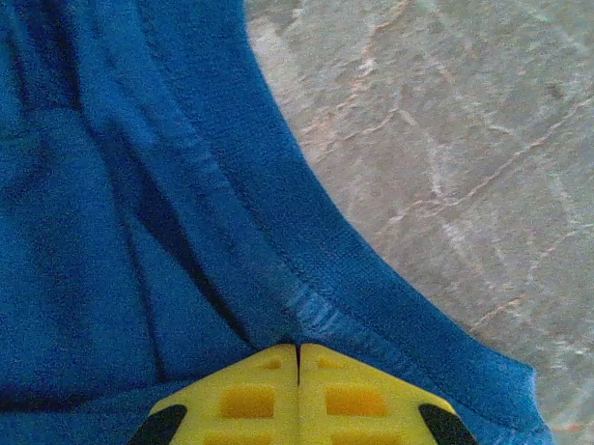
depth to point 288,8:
0.086 m
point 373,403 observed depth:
0.071 m
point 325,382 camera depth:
0.071 m
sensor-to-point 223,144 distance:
0.087 m
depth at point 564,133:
0.103 m
